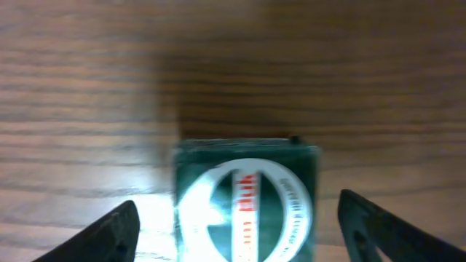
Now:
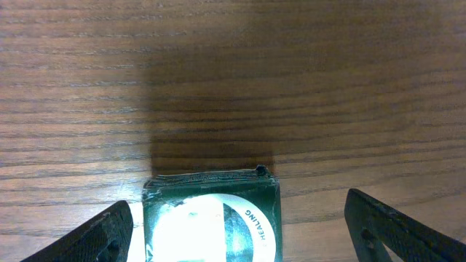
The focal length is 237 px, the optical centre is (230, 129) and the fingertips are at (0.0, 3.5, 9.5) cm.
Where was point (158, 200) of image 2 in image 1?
[190, 162]
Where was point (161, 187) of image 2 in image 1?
[192, 149]
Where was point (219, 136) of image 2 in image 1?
[251, 102]
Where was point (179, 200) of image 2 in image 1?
[212, 163]
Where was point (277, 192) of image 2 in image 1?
[316, 160]
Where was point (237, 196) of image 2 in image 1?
[273, 161]
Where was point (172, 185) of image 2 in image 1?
[205, 147]
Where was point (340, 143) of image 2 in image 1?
[381, 117]
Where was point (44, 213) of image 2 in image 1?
[68, 172]
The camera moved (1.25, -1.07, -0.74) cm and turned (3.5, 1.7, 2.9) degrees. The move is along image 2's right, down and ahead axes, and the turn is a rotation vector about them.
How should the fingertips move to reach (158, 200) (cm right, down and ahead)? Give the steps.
Same point in image 1: (190, 162)
Lens distortion: small
With the camera's turn undone = (190, 162) rotated by (-3.5, -1.7, -2.9) degrees = (184, 179)
Disparity in x = 184 − 158 = 26 px
Pixels from centre = 184 − 230 = -46 px
Depth = (focal length × move right − pixels from centre × move ahead) ÷ disparity = (237 × 1.25 − (-46) × (-0.74)) ÷ 26 = (296.25 − 34.04) ÷ 26 = 262.21 ÷ 26 = 10.1 cm
Right of the camera = (x − centre x) × depth ÷ focal length = (158 − 230) × 10.1 ÷ 237 = -3.1 cm
Down from the camera = (y − centre y) × depth ÷ focal length = (200 − 129) × 10.1 ÷ 237 = 3.0 cm
Offset = (right, down, depth) − fingertips = (-3.1, 3.0, 10.1) − (0.0, 3.5, 9.5) = (-3.1, -0.5, 0.6) cm
If I closed now, would that point be between the fingertips? maybe
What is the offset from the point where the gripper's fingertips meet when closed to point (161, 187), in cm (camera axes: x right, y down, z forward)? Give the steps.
Same point in image 1: (192, 149)
Lens distortion: small
With the camera's turn undone = (192, 149) rotated by (-3.5, -1.7, -2.9) degrees = (186, 166)
Disparity in x = 186 − 161 = 25 px
Pixels from centre = 186 − 230 = -44 px
Depth = (focal length × move right − pixels from centre × move ahead) ÷ disparity = (237 × 1.25 − (-44) × (-0.74)) ÷ 25 = (296.25 − 32.56) ÷ 25 = 263.69 ÷ 25 = 10.5 cm
Right of the camera = (x − centre x) × depth ÷ focal length = (161 − 230) × 10.5 ÷ 237 = -3.1 cm
Down from the camera = (y − centre y) × depth ÷ focal length = (187 − 129) × 10.5 ÷ 237 = 2.6 cm
Offset = (right, down, depth) − fingertips = (-3.1, 2.6, 10.5) − (0.0, 3.5, 9.5) = (-3.1, -0.9, 1.0) cm
If I closed now, would that point be between the fingertips? maybe
